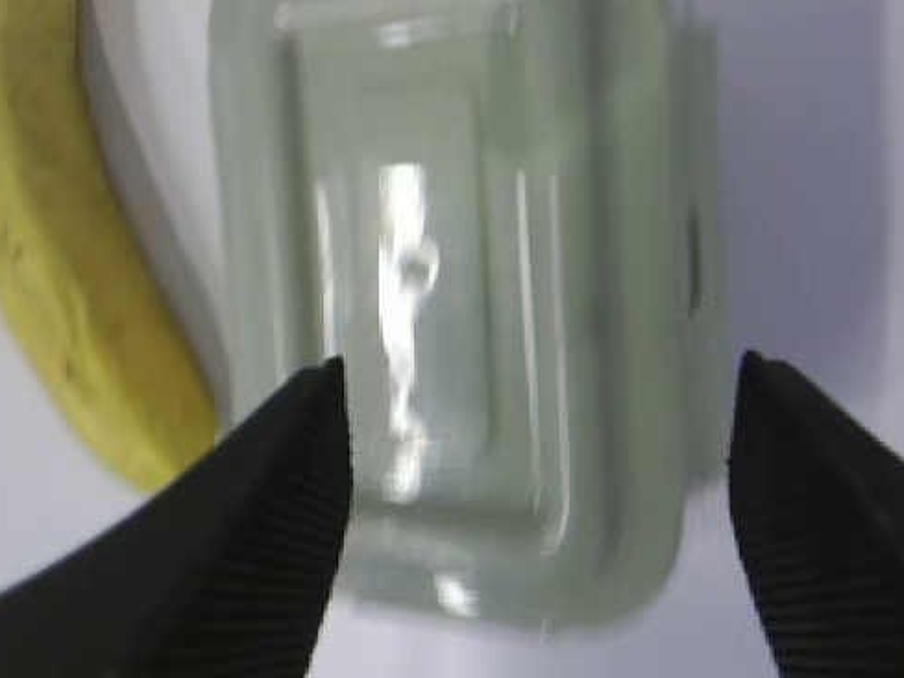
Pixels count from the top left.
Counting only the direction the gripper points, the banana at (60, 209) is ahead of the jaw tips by 13.9 centimeters.
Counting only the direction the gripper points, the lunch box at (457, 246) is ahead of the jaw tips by 6.0 centimeters.
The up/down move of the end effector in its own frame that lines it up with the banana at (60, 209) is 2.7 centimeters down.
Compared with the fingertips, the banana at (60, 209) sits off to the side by 13.0 centimeters to the left.
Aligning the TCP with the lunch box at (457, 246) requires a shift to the left.
